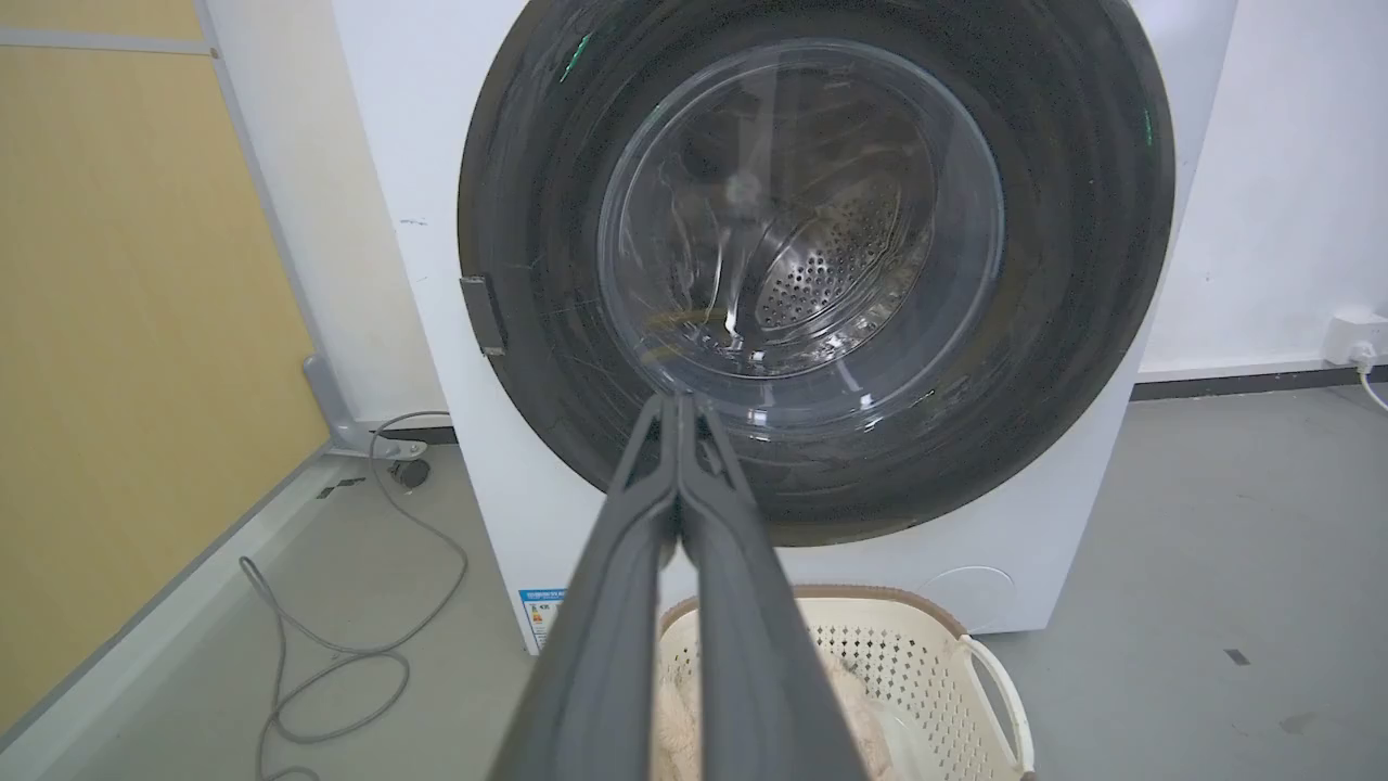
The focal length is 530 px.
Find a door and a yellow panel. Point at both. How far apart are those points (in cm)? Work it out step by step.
Door: at (1086, 272), depth ≈ 36.7 cm
Yellow panel: at (110, 324), depth ≈ 66.5 cm
Gap in the image plane ≈ 105.0 cm
Depth gap = 66.5 − 36.7 = 29.8 cm
Total distance = √(gap in the image plane² + depth gap²) = √(105.0² + 29.8²) = 109.1 cm
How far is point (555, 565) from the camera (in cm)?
56.1
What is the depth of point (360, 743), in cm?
58.9
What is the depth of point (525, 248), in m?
0.387
